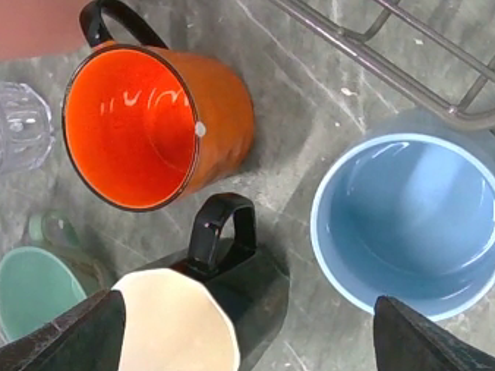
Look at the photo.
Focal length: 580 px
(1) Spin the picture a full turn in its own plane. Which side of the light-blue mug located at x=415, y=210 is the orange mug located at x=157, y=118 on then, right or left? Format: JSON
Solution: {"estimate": "left"}
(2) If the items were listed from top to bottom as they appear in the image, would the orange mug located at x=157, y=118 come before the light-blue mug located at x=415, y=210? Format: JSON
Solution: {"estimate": "yes"}
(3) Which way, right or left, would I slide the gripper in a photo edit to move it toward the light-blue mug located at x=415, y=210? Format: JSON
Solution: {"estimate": "right"}
